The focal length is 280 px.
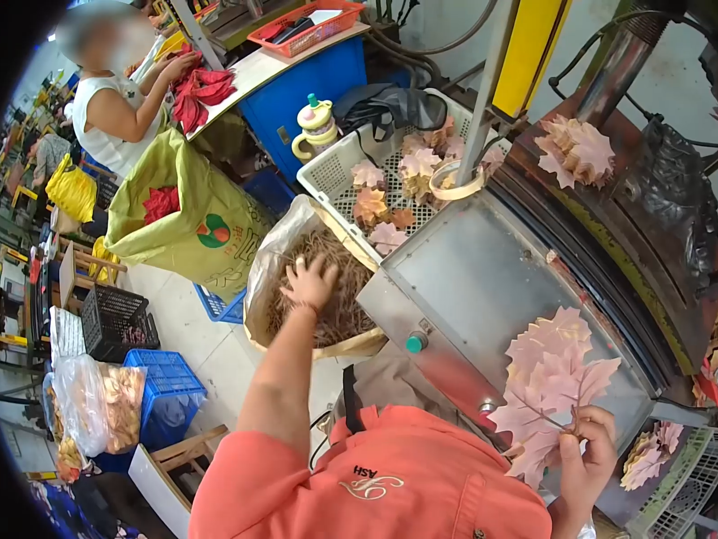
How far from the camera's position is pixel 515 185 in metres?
0.330

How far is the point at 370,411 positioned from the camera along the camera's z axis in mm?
383

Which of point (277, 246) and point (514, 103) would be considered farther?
point (277, 246)

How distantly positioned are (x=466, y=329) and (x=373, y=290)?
0.141m

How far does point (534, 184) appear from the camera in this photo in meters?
0.315

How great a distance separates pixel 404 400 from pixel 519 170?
15.01 inches

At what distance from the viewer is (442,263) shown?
1.225 feet

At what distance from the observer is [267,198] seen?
4.022 ft

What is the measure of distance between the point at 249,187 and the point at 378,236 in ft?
2.855

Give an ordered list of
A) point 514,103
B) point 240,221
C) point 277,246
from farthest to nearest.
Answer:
point 240,221 → point 277,246 → point 514,103

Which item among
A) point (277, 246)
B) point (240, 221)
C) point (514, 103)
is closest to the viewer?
point (514, 103)

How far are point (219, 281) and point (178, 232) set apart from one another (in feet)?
1.043

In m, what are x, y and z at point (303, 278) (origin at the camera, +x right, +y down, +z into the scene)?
(-0.109, 0.017, 0.541)

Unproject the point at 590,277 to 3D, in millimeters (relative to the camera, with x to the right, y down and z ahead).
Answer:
(314, 9, 281)

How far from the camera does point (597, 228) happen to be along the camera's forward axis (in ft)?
0.828

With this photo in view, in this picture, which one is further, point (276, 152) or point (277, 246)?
point (276, 152)

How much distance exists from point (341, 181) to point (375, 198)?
140 millimetres

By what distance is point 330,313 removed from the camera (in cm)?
55.1

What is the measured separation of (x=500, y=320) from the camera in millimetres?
339

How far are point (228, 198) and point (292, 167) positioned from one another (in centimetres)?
25.5

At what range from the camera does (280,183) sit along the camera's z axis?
1.051 metres

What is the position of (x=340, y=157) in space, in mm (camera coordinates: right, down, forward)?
(-56, -297, 698)
